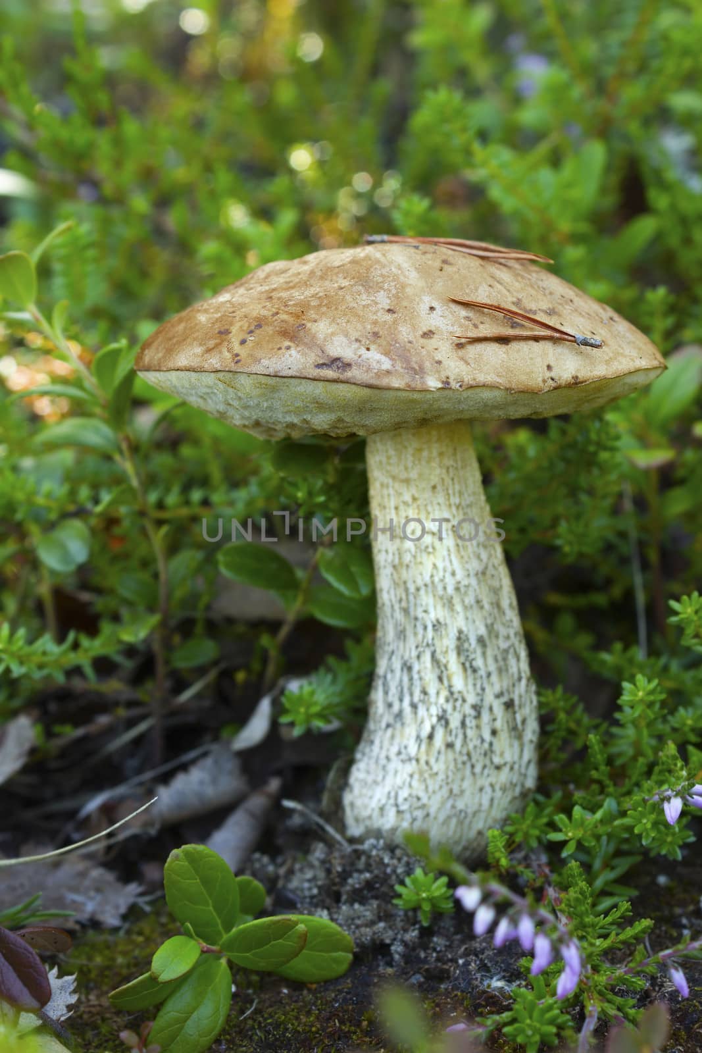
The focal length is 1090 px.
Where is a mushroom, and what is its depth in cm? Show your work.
Position in the image: (419, 487)
Edge pixels: (368, 247), (478, 854)
Apparent size = √((478 − 368)² + (854 − 247)²) = 617 px
True size ≈ 14.9 cm
Distance = focal length × true size ÷ apparent size = 1090 × 14.9 ÷ 617 = 26.3 cm
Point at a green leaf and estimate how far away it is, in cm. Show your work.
Position in the image: (201, 892)
Edge pixels: (182, 847), (222, 938)
Apparent size = √((222 − 182)² + (938 − 847)²) = 99 px
True size ≈ 2.2 cm
Distance = focal length × true size ÷ apparent size = 1090 × 2.2 ÷ 99 = 24.2 cm
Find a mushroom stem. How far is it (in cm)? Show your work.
Position in the image: (442, 652)
Edge pixels: (433, 428), (458, 854)
Apparent size = √((458 − 433)² + (854 − 428)²) = 427 px
True size ≈ 11.0 cm
Distance = focal length × true size ÷ apparent size = 1090 × 11.0 ÷ 427 = 28.1 cm
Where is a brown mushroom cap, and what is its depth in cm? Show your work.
Position in the image: (393, 345)
Edge pixels: (140, 353), (649, 340)
Apparent size = √((649 − 140)² + (353 − 340)²) = 509 px
True size ≈ 11.4 cm
Distance = focal length × true size ÷ apparent size = 1090 × 11.4 ÷ 509 = 24.4 cm
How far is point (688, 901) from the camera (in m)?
0.274
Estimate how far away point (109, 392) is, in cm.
29.0
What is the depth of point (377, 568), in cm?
29.1
